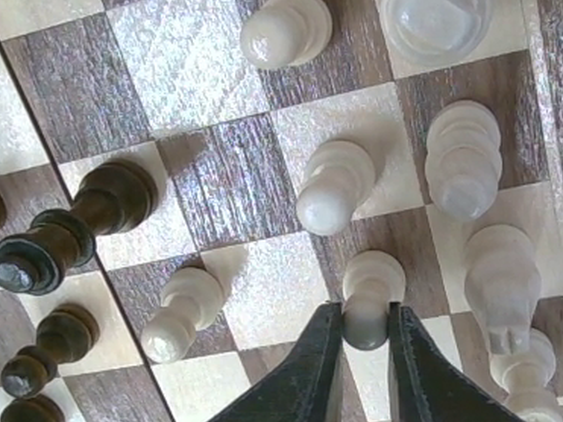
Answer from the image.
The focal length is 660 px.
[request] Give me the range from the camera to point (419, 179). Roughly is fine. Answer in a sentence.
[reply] The photo places point (419, 179) at a depth of 15 centimeters.
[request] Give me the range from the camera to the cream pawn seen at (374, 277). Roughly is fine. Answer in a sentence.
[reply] The photo places the cream pawn seen at (374, 277) at a depth of 16 centimeters.
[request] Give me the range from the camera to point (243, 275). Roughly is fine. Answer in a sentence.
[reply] The photo places point (243, 275) at a depth of 17 centimeters.
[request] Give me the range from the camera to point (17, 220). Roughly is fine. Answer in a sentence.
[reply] The photo places point (17, 220) at a depth of 18 centimeters.
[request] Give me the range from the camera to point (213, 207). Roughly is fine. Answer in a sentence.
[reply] The photo places point (213, 207) at a depth of 17 centimeters.
